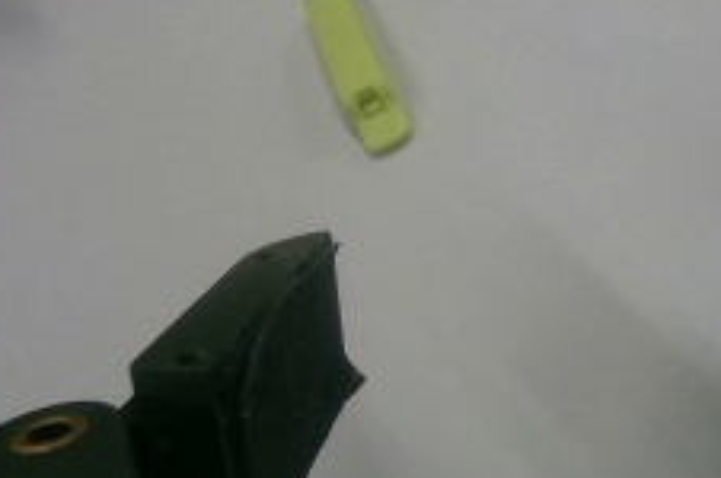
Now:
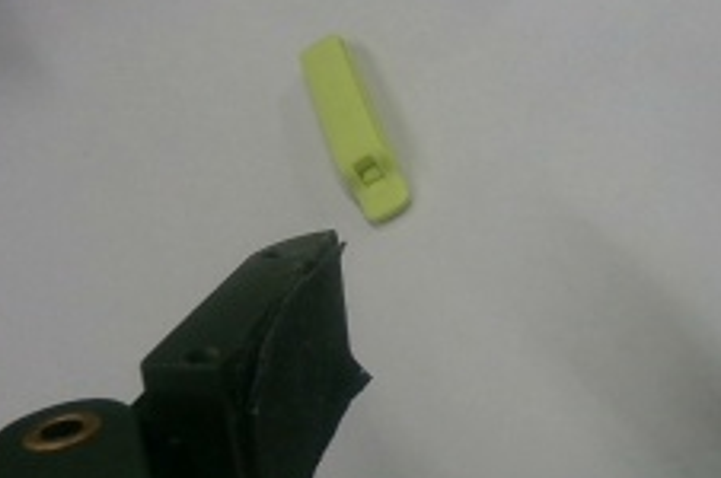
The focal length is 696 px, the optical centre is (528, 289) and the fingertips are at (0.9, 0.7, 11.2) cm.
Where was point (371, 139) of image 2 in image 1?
[373, 72]
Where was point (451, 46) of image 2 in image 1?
out of view
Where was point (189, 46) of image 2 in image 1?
[192, 0]
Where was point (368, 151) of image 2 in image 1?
[370, 83]
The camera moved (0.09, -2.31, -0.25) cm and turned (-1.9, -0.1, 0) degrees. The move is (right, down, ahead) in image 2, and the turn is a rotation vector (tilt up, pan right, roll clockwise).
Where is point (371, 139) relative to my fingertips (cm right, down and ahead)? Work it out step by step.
Match in image 1: (373, 72)
Lens distortion: small
With the camera's turn undone = (373, 72) rotated by (1.9, 0.1, 0) degrees = (373, 46)
Shift in y = 46 - 139 = -93 px
Pixels from centre = 46 - 289 = -243 px
Depth = (focal length · move down - pixels from centre · move ahead) / shift = (696 · (-2.31) - (-243) · (-0.25)) / (-93) = (-1607.76 - 60.75) / (-93) = -1668.51 / (-93) = 17.9 cm
Right of the camera = (x - centre x) · depth / focal length = (371 - 528) · 17.9 / 696 = -4.0 cm
Down from the camera = (y - centre y) · depth / focal length = (139 - 289) · 17.9 / 696 = -3.9 cm
Offset = (right, down, depth) - fingertips = (-4.0, -3.9, 17.9) - (0.9, 0.7, 11.2) = (-4.9, -4.6, 6.7) cm
Between the fingers? no
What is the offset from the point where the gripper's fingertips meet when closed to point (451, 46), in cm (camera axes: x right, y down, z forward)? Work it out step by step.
Match in image 1: out of view, so can't triangulate
Depth ≈ 20.0 cm
Right of the camera = (x - centre x) · depth / focal length = (451 - 528) · 20.0 / 696 = -2.2 cm
Down from the camera = (y - centre y) · depth / focal length = (46 - 289) · 20.0 / 696 = -7.0 cm
Offset = (right, down, depth) - fingertips = (-2.2, -7.0, 20.0) - (0.9, 0.7, 11.2) = (-3.1, -7.7, 8.8) cm
Between the fingers? no
